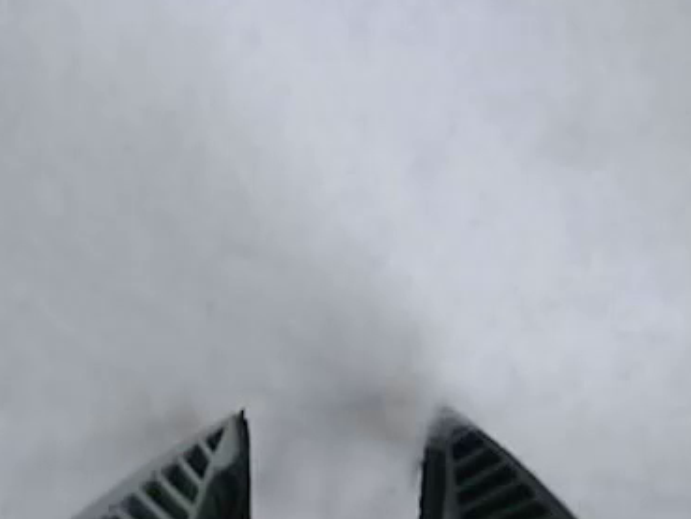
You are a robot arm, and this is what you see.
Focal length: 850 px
So how far away from us is the spot at column 682, row 231 in this picture?
(A) 4.3 in
(B) 2.4 in
(C) 0.7 in
(D) 1.3 in
(A) 4.3 in

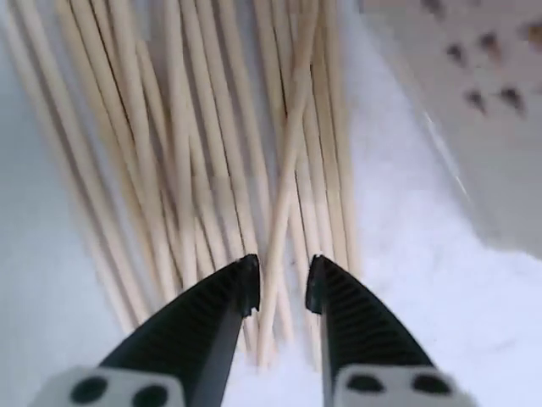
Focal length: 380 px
So how far away from us is the spot at column 127, row 310 in this picture?
(A) 11.6 in
(B) 6.8 in
(B) 6.8 in

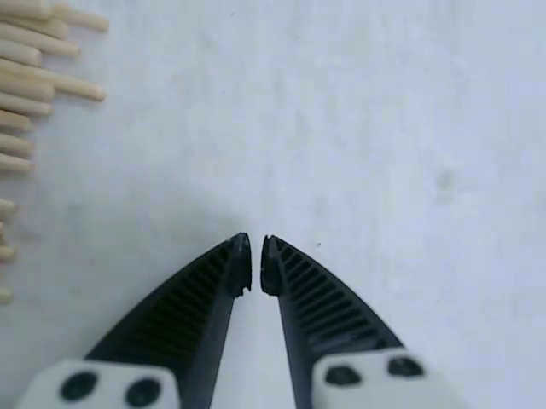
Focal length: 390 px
So how far away from us is the spot at column 187, row 223 in this picture?
(A) 5.3 in
(B) 2.7 in
(A) 5.3 in

